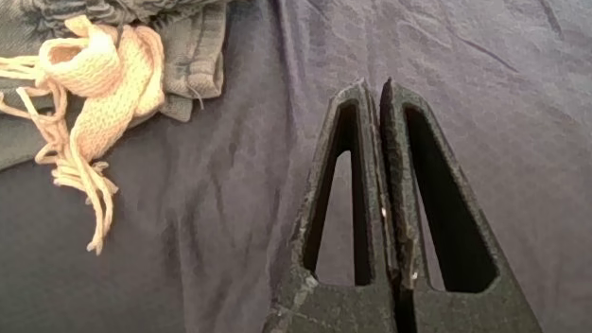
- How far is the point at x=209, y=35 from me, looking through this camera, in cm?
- 38.5 centimetres, roughly.
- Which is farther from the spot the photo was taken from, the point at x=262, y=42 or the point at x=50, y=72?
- The point at x=262, y=42, it's more distant.
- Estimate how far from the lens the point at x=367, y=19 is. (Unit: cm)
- Approximately 40.0 centimetres.
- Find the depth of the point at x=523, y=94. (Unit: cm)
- 35.6 centimetres, roughly.
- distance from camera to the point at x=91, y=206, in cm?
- About 35.2 centimetres from the camera.
